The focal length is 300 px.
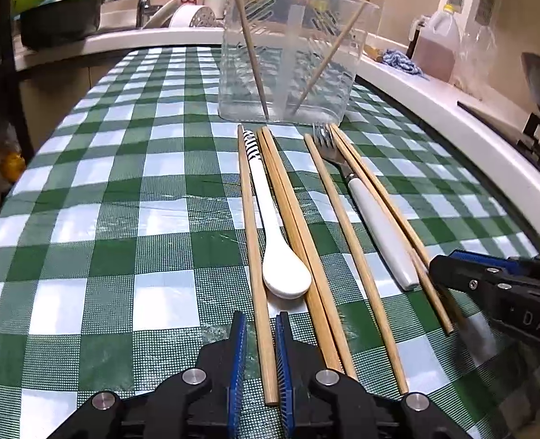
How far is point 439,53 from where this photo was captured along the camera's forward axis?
0.652 metres

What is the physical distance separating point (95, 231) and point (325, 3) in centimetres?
27.6

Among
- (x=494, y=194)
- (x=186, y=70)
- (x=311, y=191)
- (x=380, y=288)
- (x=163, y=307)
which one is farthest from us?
(x=186, y=70)

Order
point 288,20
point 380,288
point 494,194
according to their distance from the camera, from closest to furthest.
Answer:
point 380,288, point 288,20, point 494,194

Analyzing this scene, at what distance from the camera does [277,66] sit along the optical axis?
0.881 ft

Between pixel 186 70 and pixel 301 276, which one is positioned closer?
pixel 301 276

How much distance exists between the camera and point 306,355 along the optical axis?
9.0cm

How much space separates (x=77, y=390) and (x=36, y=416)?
26mm

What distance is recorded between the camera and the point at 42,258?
131 mm

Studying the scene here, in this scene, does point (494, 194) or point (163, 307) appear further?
point (494, 194)

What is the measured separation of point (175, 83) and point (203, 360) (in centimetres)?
39.9

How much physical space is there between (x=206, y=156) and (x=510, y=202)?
332 millimetres

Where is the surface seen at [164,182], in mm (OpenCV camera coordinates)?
(-73, -27, 196)

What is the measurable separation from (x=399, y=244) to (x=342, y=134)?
17.0 centimetres

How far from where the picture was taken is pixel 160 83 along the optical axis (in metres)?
0.376

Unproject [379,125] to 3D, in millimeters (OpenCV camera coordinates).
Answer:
(145, -126, 357)

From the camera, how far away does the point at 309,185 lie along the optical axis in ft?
0.718

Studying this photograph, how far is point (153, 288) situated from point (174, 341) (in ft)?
0.099

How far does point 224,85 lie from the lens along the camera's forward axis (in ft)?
0.897

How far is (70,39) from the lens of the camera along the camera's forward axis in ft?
1.553

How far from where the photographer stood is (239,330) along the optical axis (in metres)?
0.103

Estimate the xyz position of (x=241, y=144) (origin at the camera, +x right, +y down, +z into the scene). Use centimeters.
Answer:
(-2.4, -6.4, 24.7)

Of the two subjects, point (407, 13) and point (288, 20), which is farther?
point (407, 13)
